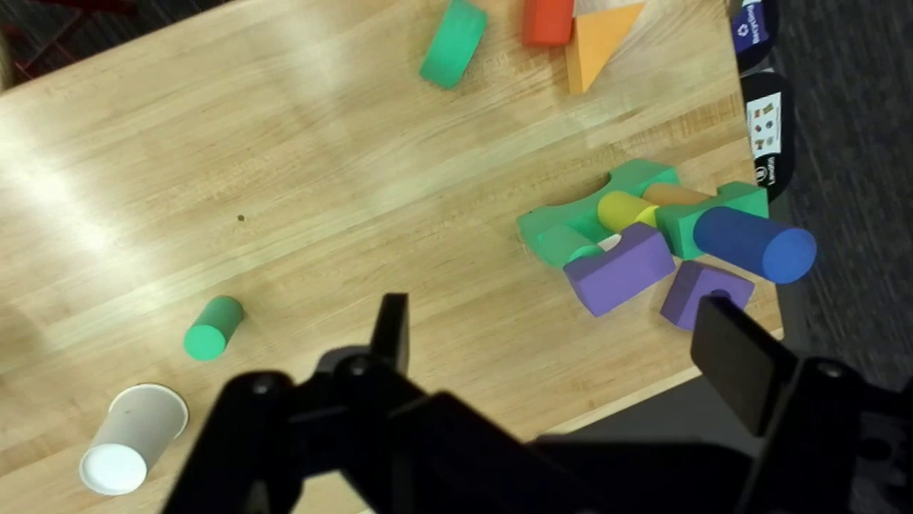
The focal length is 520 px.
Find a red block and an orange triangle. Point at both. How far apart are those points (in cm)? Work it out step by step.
Red block: at (556, 22), depth ≈ 48.8 cm
Orange triangle: at (600, 27), depth ≈ 49.8 cm
Offset across the image ≈ 4.4 cm
Depth offset = 49.8 - 48.8 = 1.0 cm
Total distance = sqrt(offset across the image^2 + depth offset^2) = sqrt(4.4^2 + 1.0^2) = 4.5 cm
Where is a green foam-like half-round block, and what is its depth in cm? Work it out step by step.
Position in the image: (461, 29)
Edge pixels: (435, 35), (474, 52)
Size in the image = sqrt((474 - 435)^2 + (52 - 35)^2) = 43 px
True size ≈ 3.8 cm
Distance = focal length * true size / size in the image = 520 * 3.8 / 43 = 46.0 cm
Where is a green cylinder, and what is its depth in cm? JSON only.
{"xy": [207, 336], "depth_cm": 48.4}
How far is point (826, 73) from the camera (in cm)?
182.1
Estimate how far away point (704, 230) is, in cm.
39.8
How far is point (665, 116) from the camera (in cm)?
57.9
